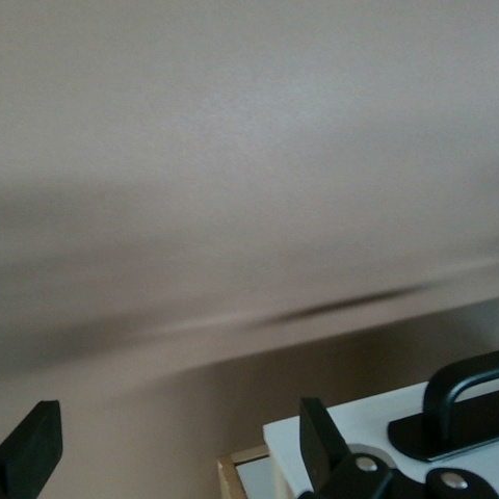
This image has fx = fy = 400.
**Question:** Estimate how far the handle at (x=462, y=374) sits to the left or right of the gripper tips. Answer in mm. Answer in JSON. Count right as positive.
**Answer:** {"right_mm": 132}

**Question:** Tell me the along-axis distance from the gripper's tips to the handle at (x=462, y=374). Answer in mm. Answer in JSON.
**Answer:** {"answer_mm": 28}

